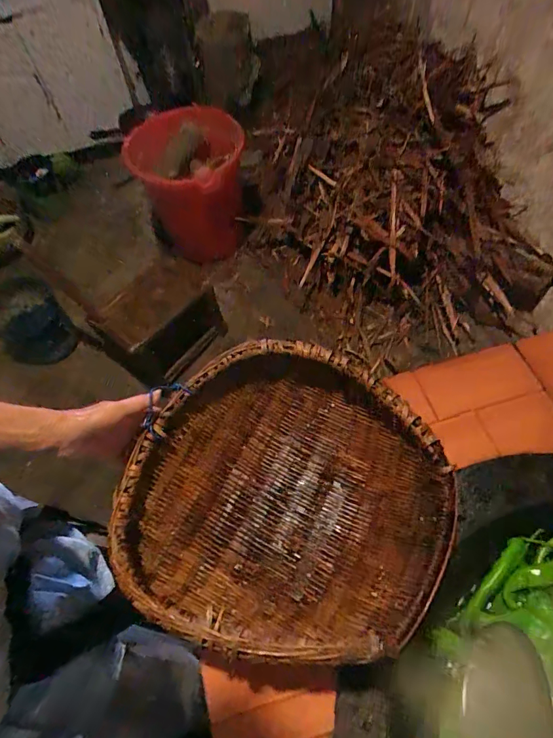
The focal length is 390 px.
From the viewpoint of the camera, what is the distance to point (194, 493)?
1.718 feet

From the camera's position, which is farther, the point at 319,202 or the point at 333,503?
the point at 319,202

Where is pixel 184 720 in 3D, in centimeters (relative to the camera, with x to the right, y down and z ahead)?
(-9.7, 37.1, 41.1)

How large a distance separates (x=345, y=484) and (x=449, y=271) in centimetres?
99.7

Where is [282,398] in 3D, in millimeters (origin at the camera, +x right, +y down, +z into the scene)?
(9, 45, 589)

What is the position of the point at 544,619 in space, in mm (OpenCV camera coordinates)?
(320, 300, 466)

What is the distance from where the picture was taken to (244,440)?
0.572m

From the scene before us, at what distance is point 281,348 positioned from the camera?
1.754 ft

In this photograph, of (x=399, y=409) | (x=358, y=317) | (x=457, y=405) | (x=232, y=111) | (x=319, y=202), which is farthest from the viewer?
(x=358, y=317)

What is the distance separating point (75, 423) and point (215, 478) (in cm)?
19.7

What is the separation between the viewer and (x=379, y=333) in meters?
1.406

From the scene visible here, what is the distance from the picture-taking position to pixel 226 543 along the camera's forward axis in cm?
51.1

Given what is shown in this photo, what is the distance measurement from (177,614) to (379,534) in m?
0.258

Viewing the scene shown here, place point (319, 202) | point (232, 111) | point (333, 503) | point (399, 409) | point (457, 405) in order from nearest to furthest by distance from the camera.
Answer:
1. point (232, 111)
2. point (399, 409)
3. point (333, 503)
4. point (457, 405)
5. point (319, 202)

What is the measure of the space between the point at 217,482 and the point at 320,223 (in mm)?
1024

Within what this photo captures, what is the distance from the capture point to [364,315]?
141.9 cm

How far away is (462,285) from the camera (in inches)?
52.95

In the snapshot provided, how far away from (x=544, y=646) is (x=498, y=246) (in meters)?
1.036

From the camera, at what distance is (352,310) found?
4.618ft

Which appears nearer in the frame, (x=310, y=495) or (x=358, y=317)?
(x=310, y=495)

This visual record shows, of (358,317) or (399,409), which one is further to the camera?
(358,317)

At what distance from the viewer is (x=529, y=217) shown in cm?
115.2

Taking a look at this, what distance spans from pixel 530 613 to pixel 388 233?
101.0 centimetres
